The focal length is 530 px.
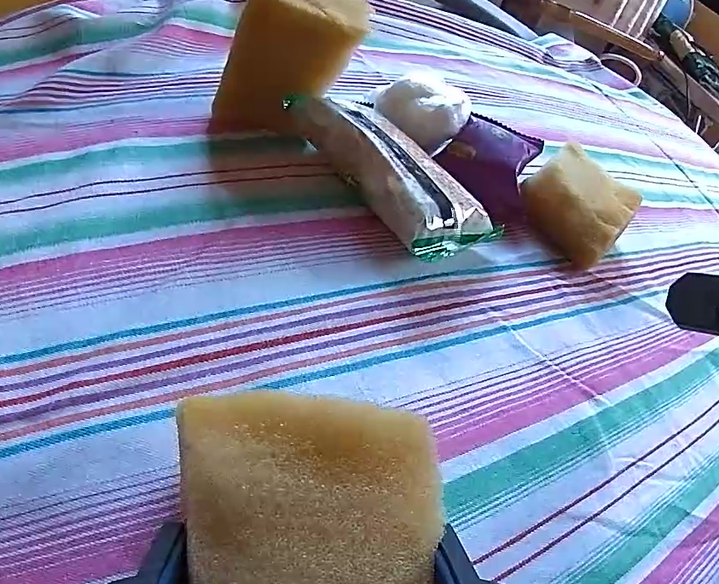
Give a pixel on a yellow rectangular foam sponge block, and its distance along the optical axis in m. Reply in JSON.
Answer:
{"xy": [309, 544], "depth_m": 0.093}

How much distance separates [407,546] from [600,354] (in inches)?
6.17

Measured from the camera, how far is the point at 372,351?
175 mm

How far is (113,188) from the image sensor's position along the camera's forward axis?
0.627 ft

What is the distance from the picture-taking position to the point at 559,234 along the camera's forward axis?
0.255m

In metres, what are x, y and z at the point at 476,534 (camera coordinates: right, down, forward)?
(0.036, 0.069, 0.139)

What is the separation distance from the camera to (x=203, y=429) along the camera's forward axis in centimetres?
10.0

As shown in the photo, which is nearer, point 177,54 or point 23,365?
point 23,365

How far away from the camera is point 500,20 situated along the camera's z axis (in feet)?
2.142

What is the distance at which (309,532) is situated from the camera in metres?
0.094

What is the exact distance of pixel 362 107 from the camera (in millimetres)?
244

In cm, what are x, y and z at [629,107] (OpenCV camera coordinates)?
(32.1, -23.3, 54.1)

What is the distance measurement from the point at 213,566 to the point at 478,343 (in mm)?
134

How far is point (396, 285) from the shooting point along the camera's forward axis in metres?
0.201

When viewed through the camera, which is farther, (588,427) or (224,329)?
(588,427)

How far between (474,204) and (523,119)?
0.625 feet

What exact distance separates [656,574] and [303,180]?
21.5 cm

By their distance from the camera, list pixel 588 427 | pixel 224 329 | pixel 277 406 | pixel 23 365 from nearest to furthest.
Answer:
pixel 277 406
pixel 23 365
pixel 224 329
pixel 588 427
